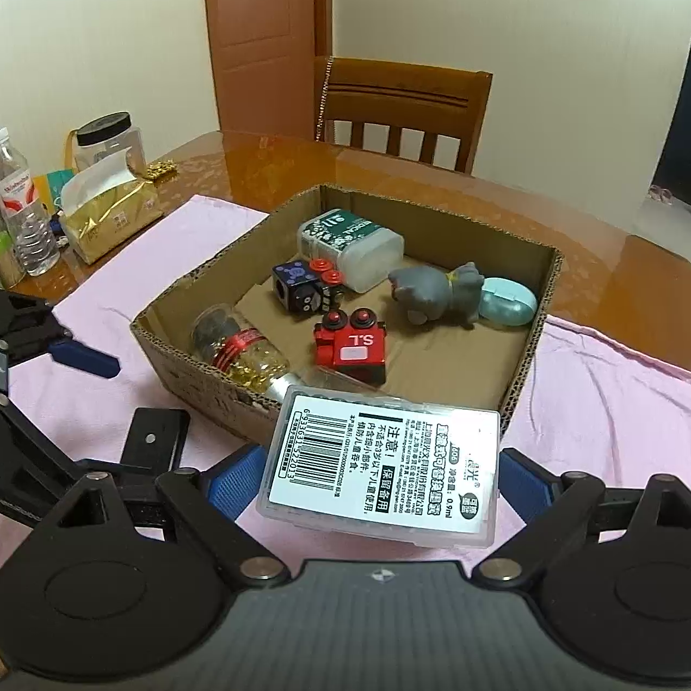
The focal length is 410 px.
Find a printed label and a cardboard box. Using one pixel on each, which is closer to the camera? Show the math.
Printed label: at (357, 461), depth: about 12.7 cm
Cardboard box: at (436, 363), depth: about 31.0 cm
Compare the depths: 12.7 < 31.0
Closer: printed label
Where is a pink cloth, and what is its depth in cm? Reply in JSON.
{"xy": [623, 417], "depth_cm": 29.1}
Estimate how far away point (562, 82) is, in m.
1.404
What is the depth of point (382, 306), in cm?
35.1
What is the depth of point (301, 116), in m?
1.894
